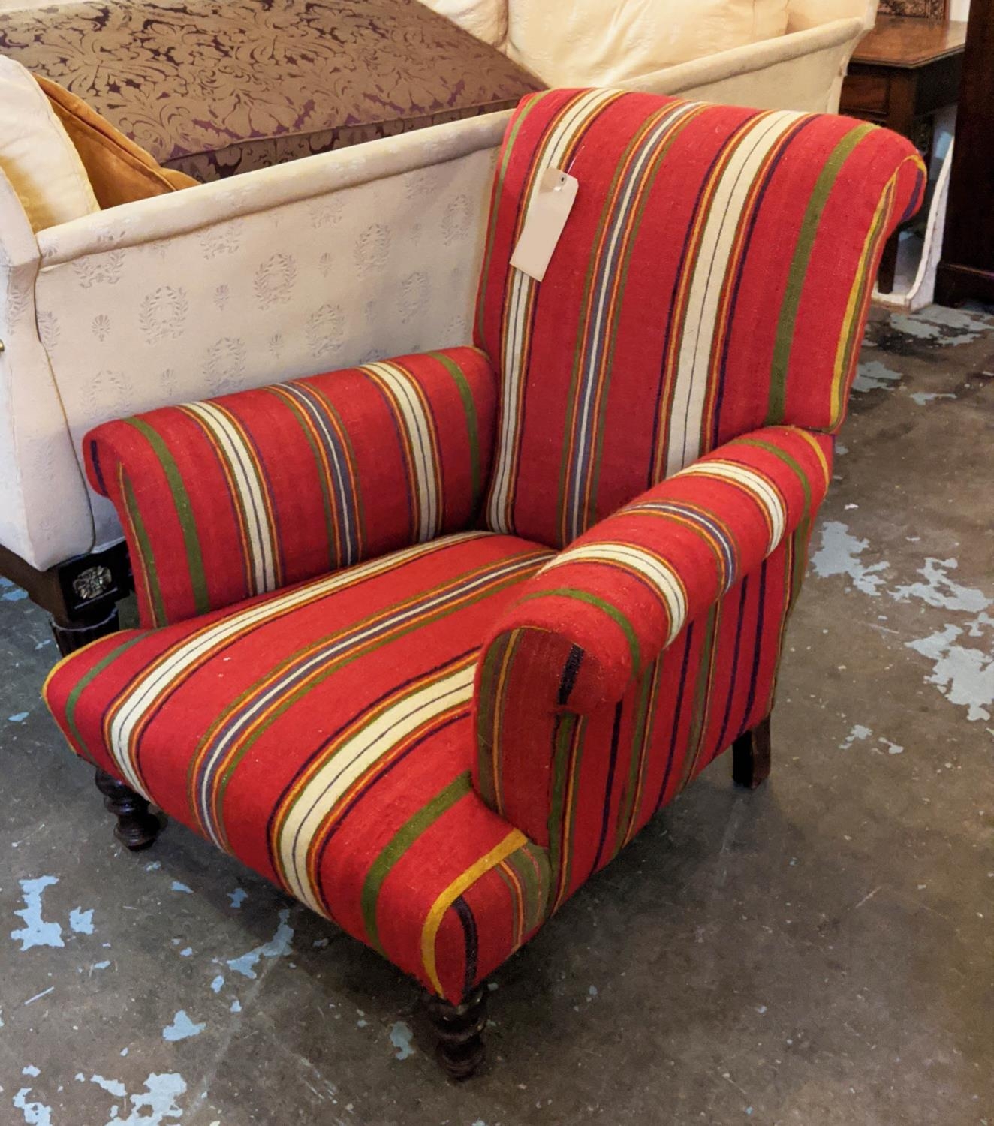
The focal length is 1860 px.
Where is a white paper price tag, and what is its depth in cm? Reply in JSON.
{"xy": [545, 222], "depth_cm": 231.4}
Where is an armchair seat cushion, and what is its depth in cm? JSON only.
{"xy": [335, 748], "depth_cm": 200.1}
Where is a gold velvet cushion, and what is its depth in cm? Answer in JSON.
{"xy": [110, 153], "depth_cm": 233.9}
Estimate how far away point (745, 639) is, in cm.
217.0
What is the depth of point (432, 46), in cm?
298.4
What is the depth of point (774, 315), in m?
2.16
